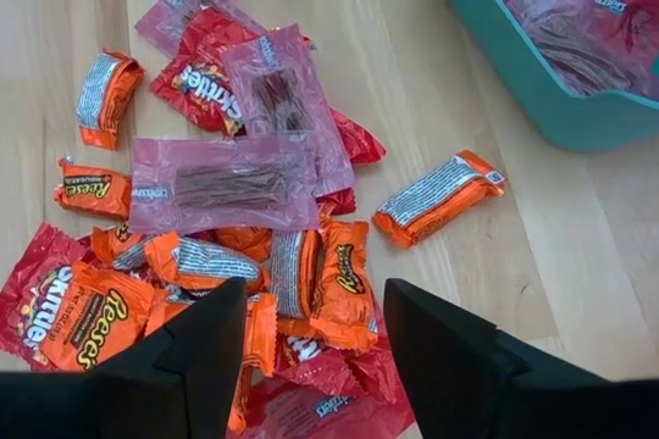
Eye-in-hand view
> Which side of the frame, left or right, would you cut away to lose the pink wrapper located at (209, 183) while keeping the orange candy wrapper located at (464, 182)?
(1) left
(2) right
(1) left
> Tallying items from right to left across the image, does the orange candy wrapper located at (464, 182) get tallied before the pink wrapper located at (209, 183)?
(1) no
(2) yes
(2) yes
